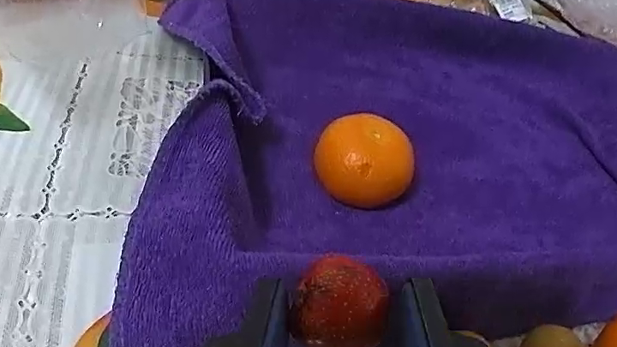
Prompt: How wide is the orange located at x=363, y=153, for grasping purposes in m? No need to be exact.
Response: 0.04 metres

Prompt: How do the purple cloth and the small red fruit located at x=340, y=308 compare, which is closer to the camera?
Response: the small red fruit

